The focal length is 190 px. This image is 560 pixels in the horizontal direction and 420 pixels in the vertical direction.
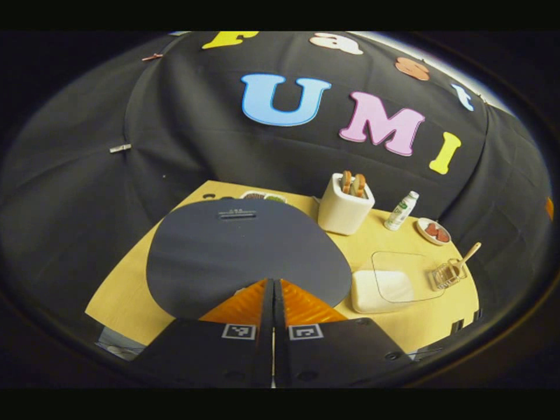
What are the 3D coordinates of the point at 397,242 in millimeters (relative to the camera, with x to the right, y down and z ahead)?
(449, 141, 597)

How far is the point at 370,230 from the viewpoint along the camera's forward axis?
63.0cm

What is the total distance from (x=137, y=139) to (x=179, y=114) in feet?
0.955

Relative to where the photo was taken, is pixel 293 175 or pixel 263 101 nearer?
pixel 263 101

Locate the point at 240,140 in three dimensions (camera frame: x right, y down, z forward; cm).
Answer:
(-16.0, -32.3, 70.2)

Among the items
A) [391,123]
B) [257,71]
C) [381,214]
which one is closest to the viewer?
[257,71]

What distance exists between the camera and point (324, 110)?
602 mm

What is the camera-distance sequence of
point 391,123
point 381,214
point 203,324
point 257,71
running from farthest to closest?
point 381,214 > point 391,123 > point 257,71 > point 203,324

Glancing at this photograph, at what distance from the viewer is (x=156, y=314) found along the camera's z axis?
0.875 feet

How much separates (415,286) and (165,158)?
113.5 centimetres

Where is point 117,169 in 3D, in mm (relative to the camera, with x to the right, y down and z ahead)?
(-782, -227, 621)

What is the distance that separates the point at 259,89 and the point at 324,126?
0.986 ft

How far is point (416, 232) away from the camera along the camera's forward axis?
26.38 inches

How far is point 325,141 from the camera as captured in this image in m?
0.687

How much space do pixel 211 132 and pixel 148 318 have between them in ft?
2.480

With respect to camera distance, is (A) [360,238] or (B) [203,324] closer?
(B) [203,324]

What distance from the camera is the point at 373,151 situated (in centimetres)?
68.6

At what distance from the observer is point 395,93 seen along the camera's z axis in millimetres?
501

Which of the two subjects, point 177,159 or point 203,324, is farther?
point 177,159

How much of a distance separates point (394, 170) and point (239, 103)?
73.2cm

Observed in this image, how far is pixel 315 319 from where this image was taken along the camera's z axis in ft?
0.258

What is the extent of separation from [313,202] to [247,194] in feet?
0.931

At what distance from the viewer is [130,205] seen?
78.8 centimetres
